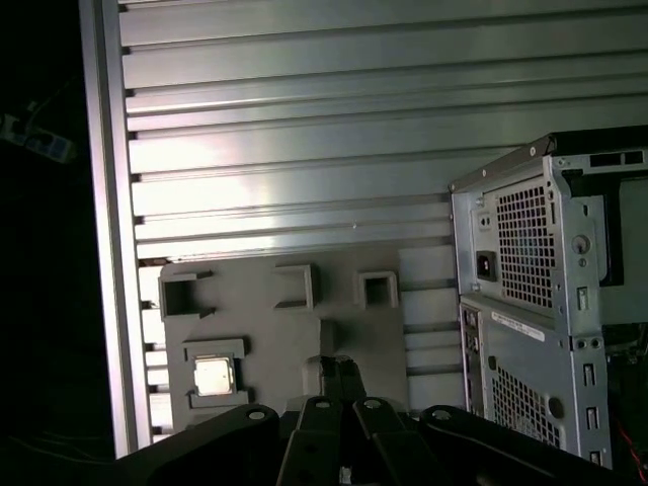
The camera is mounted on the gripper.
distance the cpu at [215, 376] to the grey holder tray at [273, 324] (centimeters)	6.9
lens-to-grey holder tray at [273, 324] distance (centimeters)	36.7
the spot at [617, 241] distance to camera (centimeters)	19.9
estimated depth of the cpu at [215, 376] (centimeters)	35.6
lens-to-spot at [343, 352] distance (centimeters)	36.8
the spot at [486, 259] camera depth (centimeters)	32.8
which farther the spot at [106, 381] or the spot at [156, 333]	spot at [106, 381]
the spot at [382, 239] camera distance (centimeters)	37.1
